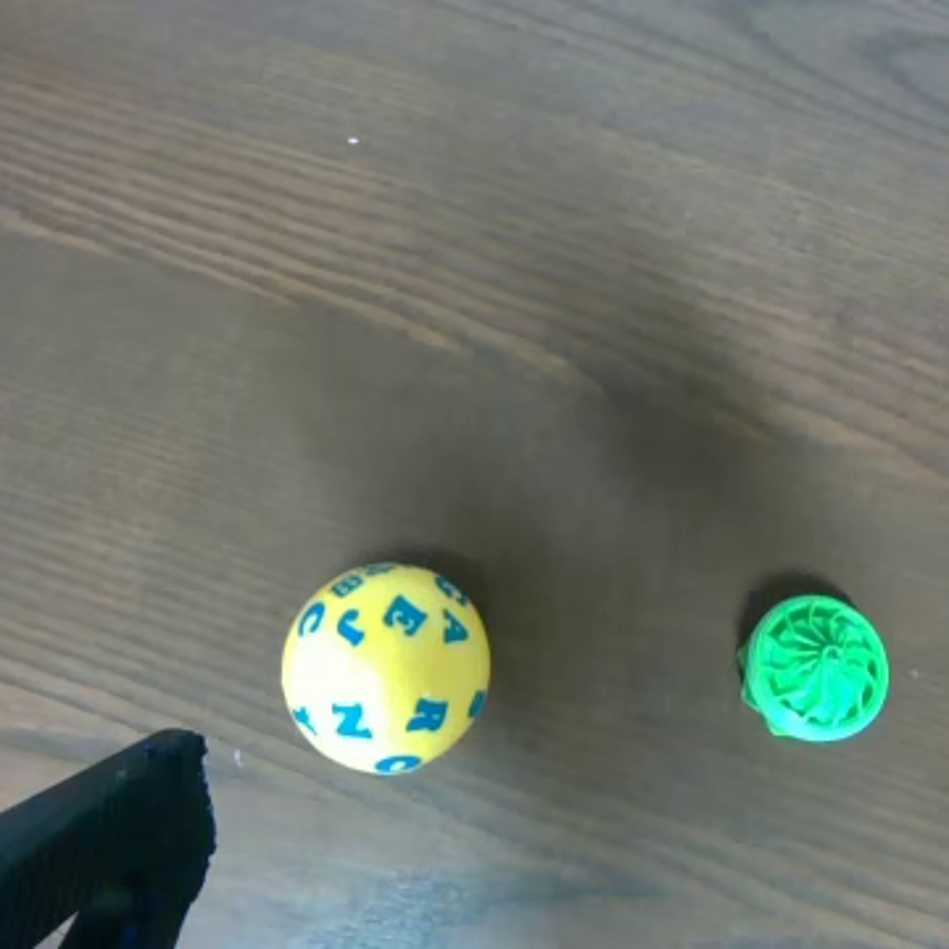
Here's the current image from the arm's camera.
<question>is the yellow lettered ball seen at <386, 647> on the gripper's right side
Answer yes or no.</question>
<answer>No</answer>
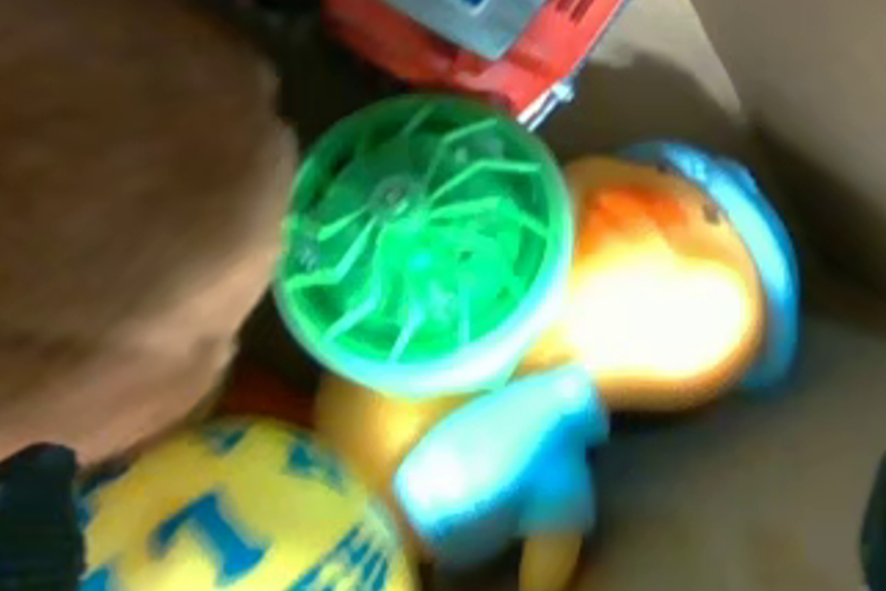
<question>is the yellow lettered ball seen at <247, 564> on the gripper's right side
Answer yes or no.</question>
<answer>No</answer>
